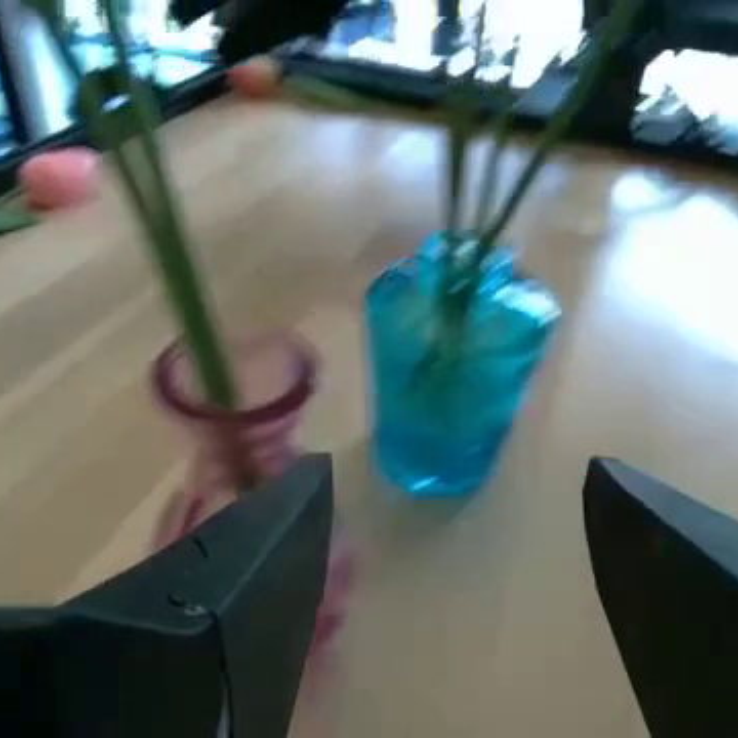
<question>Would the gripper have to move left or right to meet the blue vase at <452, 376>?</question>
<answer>Right, I think.</answer>
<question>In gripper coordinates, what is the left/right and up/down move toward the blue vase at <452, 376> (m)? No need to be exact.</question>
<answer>You'd move 0.01 meters to the right and 0.03 meters down.</answer>
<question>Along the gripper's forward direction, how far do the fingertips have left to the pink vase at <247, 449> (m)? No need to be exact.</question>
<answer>Close to 0.05 meters.</answer>
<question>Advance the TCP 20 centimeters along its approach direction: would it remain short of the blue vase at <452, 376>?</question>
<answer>No</answer>
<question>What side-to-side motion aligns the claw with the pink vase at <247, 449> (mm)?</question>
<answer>Something like 46 millimeters to the left.</answer>
